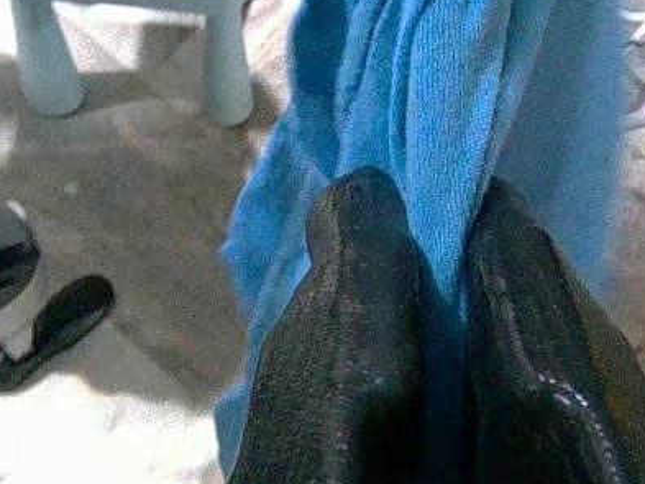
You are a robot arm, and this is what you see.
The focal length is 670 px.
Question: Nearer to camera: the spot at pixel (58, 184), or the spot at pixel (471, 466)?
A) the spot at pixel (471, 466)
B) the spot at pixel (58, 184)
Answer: A) the spot at pixel (471, 466)

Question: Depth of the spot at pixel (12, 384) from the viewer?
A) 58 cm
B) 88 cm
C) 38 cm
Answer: B) 88 cm

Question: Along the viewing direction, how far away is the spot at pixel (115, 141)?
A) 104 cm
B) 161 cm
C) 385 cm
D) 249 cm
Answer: A) 104 cm

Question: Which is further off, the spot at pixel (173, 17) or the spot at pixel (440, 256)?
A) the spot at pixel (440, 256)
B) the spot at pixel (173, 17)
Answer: B) the spot at pixel (173, 17)

